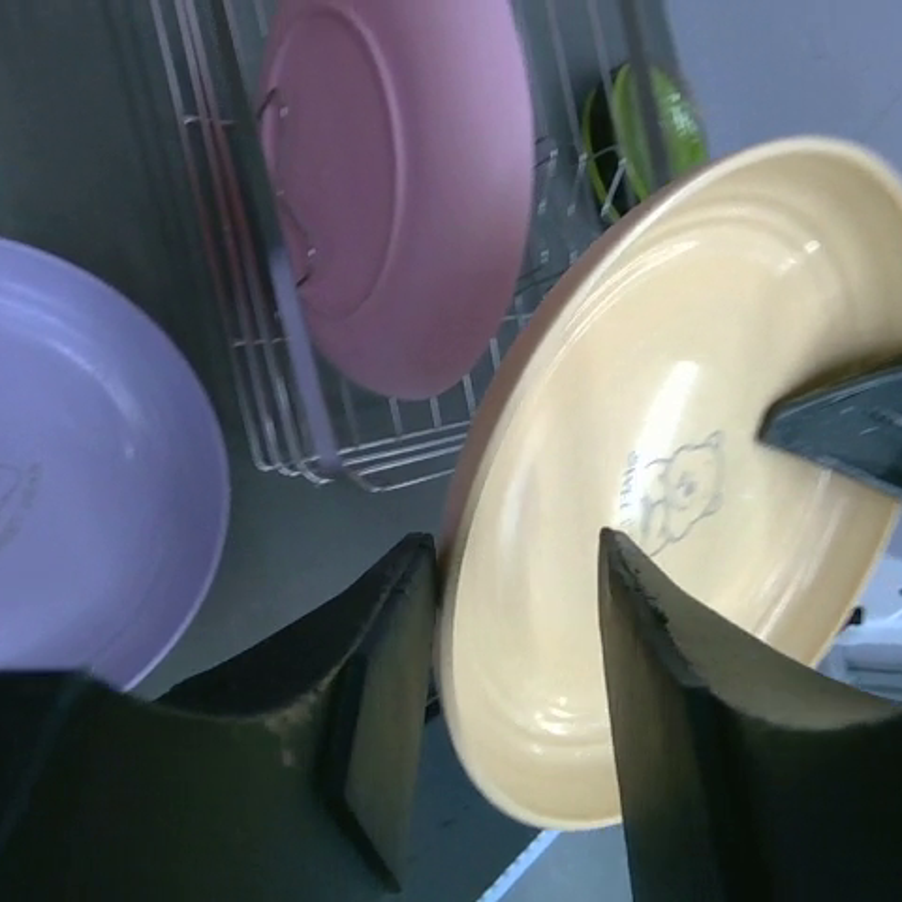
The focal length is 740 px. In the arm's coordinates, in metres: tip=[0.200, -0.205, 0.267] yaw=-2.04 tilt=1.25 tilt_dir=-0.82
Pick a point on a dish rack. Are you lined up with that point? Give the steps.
Dish rack: pixel (318, 427)
Where the gripper would land if lowered vertically: (118, 586)
Offset right in the picture ≈ 0.039 m
Offset up in the picture ≈ 0.061 m
Picture right, in the arm's axes = (cos(yaw), sin(yaw)) = (cos(-2.04), sin(-2.04)) = (-0.452, -0.892)
Picture up, in the arm's axes = (-sin(yaw), cos(yaw)) = (0.892, -0.452)
Move = offset right · picture right + offset up · picture up = 0.039 · (-0.452, -0.892) + 0.061 · (0.892, -0.452) = (0.037, -0.062) m
Target = tip + move = (0.200, -0.205) + (0.037, -0.062) = (0.237, -0.267) m
Length of the move = √(0.037² + (-0.062)²) = 0.072 m
Lined up (within 0.02 m)? 0.072 ≥ 0.02, so no
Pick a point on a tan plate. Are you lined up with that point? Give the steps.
Tan plate: pixel (777, 271)
Where the gripper would land if lowered vertically: (118, 586)
Offset right in the picture ≈ 0.083 m
Offset up in the picture ≈ 0.082 m
Picture right, in the arm's axes = (cos(yaw), sin(yaw)) = (cos(-2.04), sin(-2.04)) = (-0.452, -0.892)
Picture up, in the arm's axes = (-sin(yaw), cos(yaw)) = (0.892, -0.452)
Move = offset right · picture right + offset up · picture up = 0.083 · (-0.452, -0.892) + 0.082 · (0.892, -0.452) = (0.036, -0.111) m
Target = tip + move = (0.200, -0.205) + (0.036, -0.111) = (0.236, -0.316) m
Length of the move = √(0.036² + (-0.111)²) = 0.117 m
Lined up (within 0.02 m)? 0.117 ≥ 0.02, so no
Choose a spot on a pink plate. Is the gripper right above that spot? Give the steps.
Pink plate: pixel (397, 113)
Where the gripper would land if lowered vertically: (118, 586)
Offset right in the picture ≈ 0.022 m
Offset up in the picture ≈ 0.158 m
Picture right, in the arm's axes = (cos(yaw), sin(yaw)) = (cos(-2.04), sin(-2.04)) = (-0.452, -0.892)
Picture up, in the arm's axes = (-sin(yaw), cos(yaw)) = (0.892, -0.452)
Move = offset right · picture right + offset up · picture up = 0.022 · (-0.452, -0.892) + 0.158 · (0.892, -0.452) = (0.131, -0.091) m
Target = tip + move = (0.200, -0.205) + (0.131, -0.091) = (0.331, -0.296) m
Length of the move = √(0.131² + (-0.091)²) = 0.160 m
Lined up (within 0.02 m)? 0.160 ≥ 0.02, so no
